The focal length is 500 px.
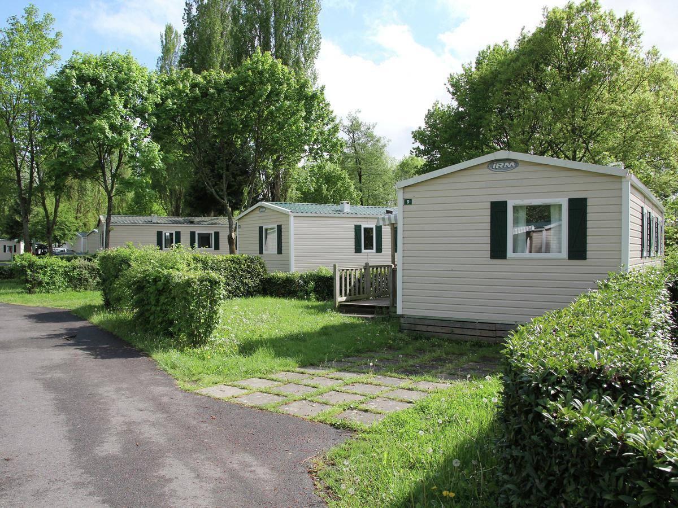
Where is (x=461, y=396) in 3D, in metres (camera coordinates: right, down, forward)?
(1.27, 1.48, 5.21)

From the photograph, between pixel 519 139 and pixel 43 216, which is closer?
pixel 519 139

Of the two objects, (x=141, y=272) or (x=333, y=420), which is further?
(x=141, y=272)

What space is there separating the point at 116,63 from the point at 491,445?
20911 mm

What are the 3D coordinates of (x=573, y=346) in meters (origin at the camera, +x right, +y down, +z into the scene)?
(1.37, 0.54, 2.93)

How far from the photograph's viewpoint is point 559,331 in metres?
3.36

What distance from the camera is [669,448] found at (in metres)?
1.87

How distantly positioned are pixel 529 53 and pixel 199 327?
68.1ft

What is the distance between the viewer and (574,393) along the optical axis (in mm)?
2523

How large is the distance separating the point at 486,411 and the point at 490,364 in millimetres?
2889

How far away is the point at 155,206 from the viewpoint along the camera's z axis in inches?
1810

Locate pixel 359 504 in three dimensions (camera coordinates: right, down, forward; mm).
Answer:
(127, 1592, 3188)

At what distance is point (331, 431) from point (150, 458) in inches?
60.6

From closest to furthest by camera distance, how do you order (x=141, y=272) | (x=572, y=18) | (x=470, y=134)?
(x=141, y=272) → (x=572, y=18) → (x=470, y=134)

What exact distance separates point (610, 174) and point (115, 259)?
1063cm

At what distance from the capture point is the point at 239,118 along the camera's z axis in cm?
2338

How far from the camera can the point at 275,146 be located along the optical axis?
24.3m

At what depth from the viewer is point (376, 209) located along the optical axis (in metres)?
21.4

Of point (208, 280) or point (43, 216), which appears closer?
point (208, 280)

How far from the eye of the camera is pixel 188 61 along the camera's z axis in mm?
33312

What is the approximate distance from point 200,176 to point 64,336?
22607mm

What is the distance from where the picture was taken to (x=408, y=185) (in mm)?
9570

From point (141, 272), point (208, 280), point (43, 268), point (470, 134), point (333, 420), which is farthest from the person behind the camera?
point (470, 134)
